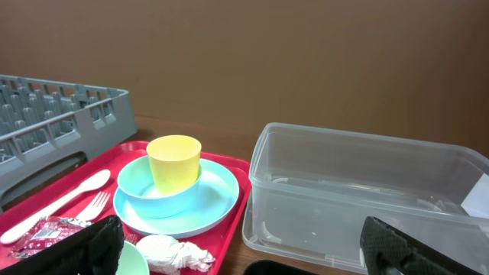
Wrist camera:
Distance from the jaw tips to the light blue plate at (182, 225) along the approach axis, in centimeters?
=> about 18.2 centimeters
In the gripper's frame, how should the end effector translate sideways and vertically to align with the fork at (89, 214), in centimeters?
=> left by 21.3 centimeters and down by 16.8 centimeters
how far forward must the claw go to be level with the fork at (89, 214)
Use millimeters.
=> about 192 millimeters
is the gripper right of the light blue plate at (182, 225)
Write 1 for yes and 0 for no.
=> 1
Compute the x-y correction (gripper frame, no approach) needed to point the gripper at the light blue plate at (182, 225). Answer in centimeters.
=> left by 8.2 centimeters and down by 17.7 centimeters
